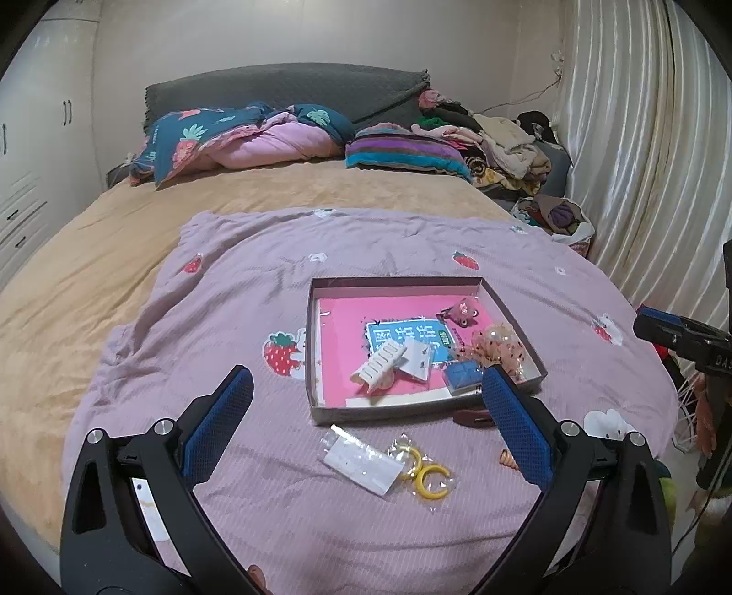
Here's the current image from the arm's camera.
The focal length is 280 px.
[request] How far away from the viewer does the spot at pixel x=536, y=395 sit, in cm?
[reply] around 31.8 centimeters
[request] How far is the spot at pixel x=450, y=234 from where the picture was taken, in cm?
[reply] around 68.0 centimeters
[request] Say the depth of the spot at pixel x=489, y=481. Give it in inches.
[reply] around 9.1 inches
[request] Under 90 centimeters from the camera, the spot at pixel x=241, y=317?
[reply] yes
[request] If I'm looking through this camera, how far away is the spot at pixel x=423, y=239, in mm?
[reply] around 632 millimeters
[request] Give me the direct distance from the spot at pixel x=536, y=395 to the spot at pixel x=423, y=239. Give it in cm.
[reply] around 42.2 centimeters
